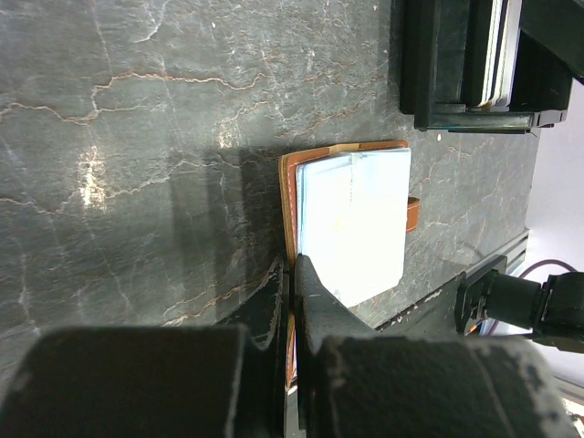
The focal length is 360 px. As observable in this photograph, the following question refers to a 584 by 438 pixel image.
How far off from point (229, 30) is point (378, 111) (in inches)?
4.67

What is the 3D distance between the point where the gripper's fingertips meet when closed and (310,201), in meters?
0.034

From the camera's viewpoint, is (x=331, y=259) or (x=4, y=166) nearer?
(x=4, y=166)

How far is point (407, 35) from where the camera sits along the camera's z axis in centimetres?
23.7

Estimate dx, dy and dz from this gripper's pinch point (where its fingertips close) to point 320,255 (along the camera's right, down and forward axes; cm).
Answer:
(1.4, -0.2, 2.8)

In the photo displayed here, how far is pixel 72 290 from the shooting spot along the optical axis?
0.375 feet

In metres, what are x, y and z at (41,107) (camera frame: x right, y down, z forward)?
(-0.072, -0.032, 0.100)

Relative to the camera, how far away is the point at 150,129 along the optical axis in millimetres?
123

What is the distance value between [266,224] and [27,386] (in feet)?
0.469

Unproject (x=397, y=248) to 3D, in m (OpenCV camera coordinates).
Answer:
(0.066, 0.019, 0.237)

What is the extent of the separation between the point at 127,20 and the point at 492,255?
545 mm

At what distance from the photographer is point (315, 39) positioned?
17.5 cm

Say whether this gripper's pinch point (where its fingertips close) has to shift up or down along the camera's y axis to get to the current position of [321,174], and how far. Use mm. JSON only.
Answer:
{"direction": "up", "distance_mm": 41}

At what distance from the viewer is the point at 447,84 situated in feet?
0.688

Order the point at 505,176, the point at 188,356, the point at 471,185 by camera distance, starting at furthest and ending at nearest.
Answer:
the point at 505,176, the point at 471,185, the point at 188,356

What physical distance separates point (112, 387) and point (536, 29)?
0.322m

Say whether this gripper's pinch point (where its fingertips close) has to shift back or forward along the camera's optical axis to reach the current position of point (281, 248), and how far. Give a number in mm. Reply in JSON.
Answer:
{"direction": "forward", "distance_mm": 35}

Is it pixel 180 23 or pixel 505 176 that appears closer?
pixel 180 23

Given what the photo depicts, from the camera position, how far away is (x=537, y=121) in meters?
0.227

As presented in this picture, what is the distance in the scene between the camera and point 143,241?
129mm

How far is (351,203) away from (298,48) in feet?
0.264

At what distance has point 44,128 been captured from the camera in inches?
3.99

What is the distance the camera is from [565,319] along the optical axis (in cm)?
39.3

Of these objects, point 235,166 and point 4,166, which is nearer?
point 4,166

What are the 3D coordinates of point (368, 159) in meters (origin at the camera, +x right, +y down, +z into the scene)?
(0.039, -0.034, 0.199)

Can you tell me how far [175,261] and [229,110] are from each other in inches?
2.54

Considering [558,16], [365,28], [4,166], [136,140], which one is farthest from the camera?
[558,16]
